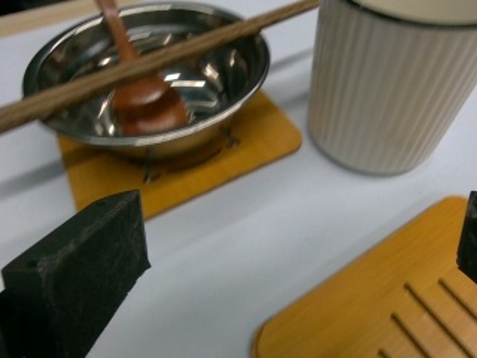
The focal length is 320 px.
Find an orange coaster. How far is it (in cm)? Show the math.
Location: (105, 175)
Edges: (71, 185), (299, 134)
Apparent size = √((299 − 71)² + (185 − 134)²) = 234 px
Real size ≈ 14.3 cm
Depth = focal length × real size / apparent size = 320 × 14.3 / 234 = 19.6 cm
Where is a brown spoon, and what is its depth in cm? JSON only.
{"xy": [148, 106], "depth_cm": 19.2}
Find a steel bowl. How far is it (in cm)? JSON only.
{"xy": [216, 79], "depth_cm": 22.8}
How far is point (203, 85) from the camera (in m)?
0.232
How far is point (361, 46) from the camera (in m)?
0.138
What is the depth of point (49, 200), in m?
0.187
